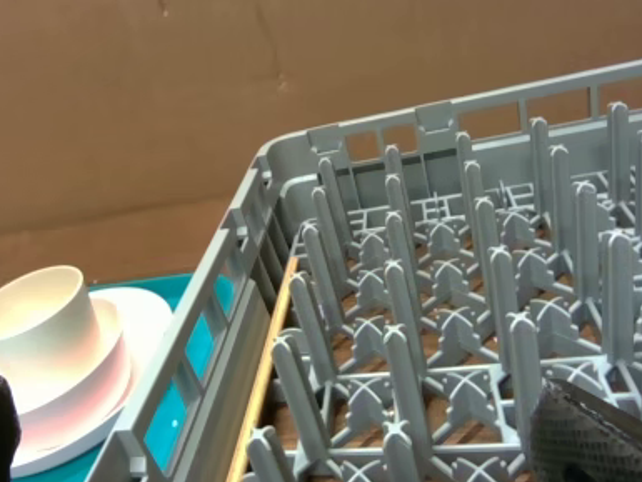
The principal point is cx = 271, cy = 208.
Tell me where the cup is, measured from the fingertips: x, y, z in centimetres, camera axes x right, y up, z backward.
=> (-14.6, -3.8, -23.6)
